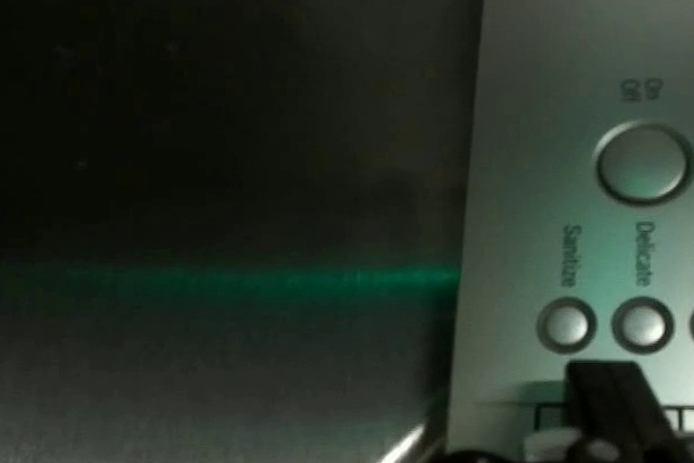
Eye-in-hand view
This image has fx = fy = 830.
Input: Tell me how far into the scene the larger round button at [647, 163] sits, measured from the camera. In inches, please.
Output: 7.8 in
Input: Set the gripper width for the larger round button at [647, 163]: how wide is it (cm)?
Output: 2.2 cm
